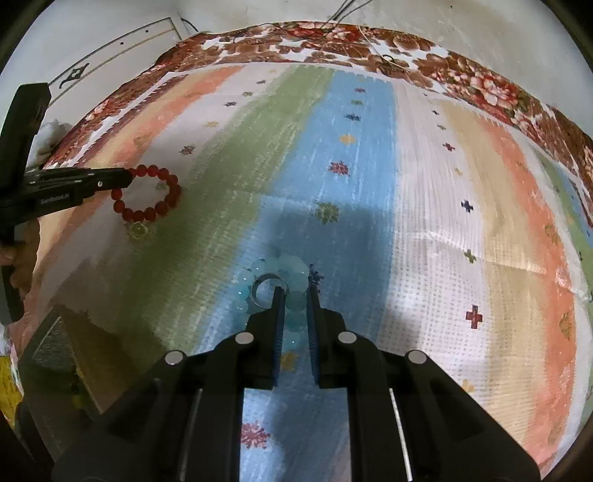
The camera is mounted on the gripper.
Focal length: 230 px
Operator: Calculate the distance from point (x=352, y=342) to point (x=291, y=193).
a. 83 mm
b. 155 mm
Robot: b. 155 mm
Operator: Find the depth of point (x=218, y=354).
a. 65 mm
b. 32 mm
Robot: a. 65 mm
Operator: What distance separates point (x=218, y=354) from point (x=313, y=250)?
a. 119 mm
b. 255 mm
Robot: a. 119 mm
